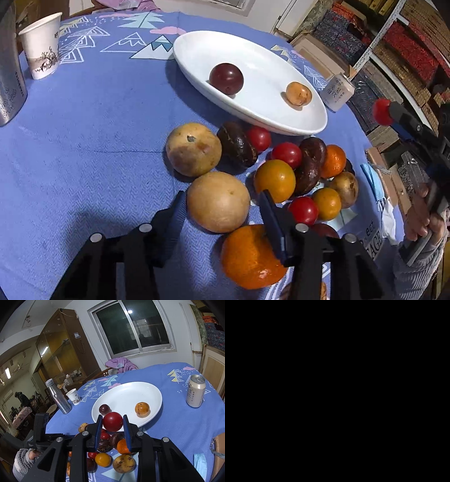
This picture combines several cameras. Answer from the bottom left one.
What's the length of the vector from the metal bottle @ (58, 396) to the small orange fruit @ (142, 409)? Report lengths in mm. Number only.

421

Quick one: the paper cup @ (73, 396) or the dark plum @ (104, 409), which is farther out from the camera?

paper cup

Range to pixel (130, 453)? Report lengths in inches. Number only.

6.2

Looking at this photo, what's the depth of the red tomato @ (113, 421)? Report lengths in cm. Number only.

11.5

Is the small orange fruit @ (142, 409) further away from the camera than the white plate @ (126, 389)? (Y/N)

N.

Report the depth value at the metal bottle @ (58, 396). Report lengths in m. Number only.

0.408

